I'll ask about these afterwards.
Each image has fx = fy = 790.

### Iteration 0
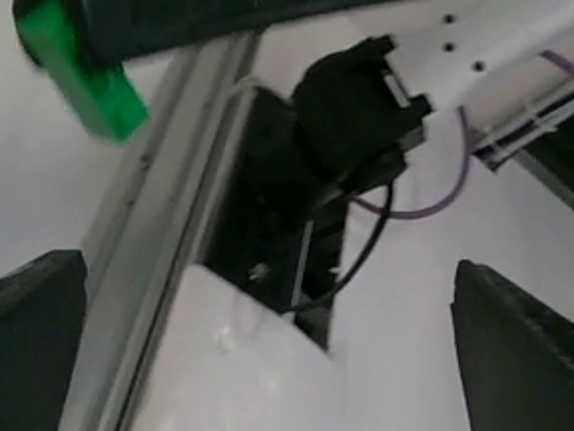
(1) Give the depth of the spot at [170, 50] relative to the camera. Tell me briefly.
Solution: That's 119 mm.
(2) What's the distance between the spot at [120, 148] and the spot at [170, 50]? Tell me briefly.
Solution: 422 mm
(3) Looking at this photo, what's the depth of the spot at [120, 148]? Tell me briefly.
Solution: About 530 mm.

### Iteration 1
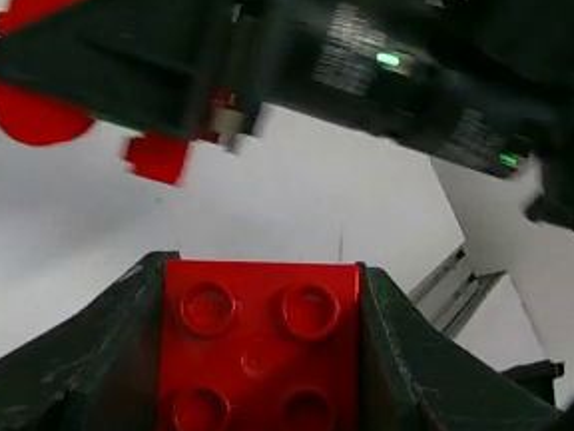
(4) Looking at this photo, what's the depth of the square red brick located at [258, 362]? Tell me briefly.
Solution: The square red brick located at [258, 362] sits about 124 mm away.
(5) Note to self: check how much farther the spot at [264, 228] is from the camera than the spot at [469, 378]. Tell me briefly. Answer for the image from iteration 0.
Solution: Depth difference is 428 mm.
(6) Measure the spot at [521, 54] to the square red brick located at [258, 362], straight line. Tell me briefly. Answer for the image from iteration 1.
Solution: It's about 177 mm.
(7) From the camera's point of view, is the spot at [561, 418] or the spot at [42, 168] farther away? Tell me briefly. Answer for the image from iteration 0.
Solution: The spot at [42, 168] is farther.
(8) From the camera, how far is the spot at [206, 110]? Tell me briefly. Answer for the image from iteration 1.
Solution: It's roughly 277 mm from the lens.
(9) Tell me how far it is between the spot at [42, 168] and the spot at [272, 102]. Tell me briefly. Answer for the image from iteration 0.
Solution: roughly 226 mm
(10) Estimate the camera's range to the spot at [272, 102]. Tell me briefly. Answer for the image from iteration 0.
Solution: 646 mm or so.
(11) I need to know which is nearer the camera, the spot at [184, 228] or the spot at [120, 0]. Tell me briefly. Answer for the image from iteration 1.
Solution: The nearer one is the spot at [120, 0].
